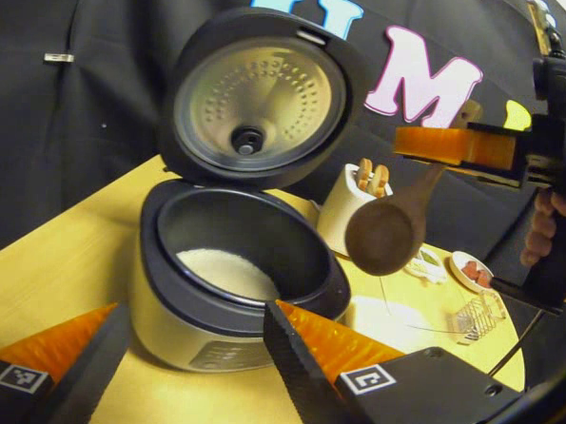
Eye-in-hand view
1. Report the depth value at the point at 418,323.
19.8 inches
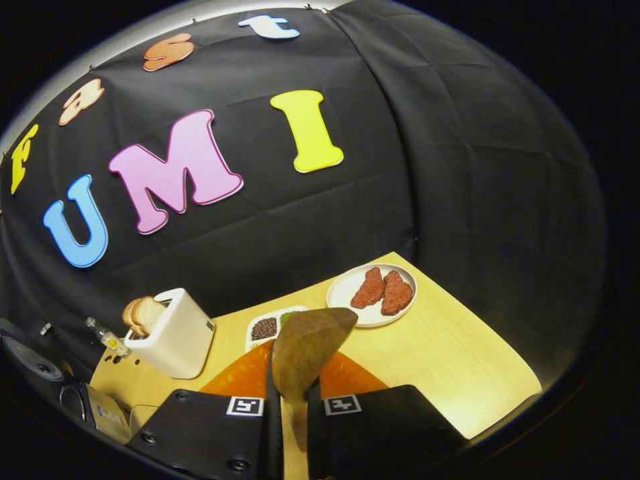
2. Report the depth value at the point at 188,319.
15.5 inches
